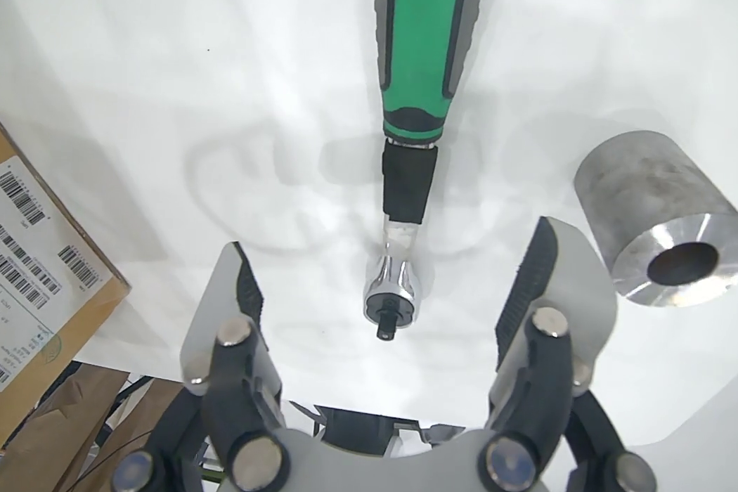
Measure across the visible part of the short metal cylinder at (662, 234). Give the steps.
True span ≈ 6.2 cm
Edge pixels: (589, 153), (718, 296)
Apparent span = √((718 - 589)² + (296 - 153)²) = 193 px
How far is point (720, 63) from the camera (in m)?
0.10
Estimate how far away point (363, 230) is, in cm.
17.8
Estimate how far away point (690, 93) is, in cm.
11.0
